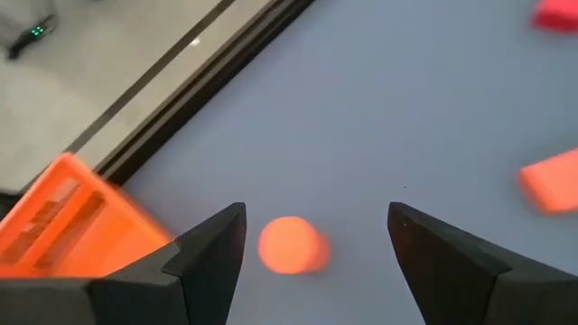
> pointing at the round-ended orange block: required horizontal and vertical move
Left 9 millimetres / down 35 millimetres.
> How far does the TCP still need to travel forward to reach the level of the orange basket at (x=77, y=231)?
Approx. 114 millimetres.
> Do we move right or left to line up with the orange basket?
Left.
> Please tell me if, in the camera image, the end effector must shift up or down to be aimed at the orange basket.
Down.
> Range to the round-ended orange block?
Approx. 152 millimetres.
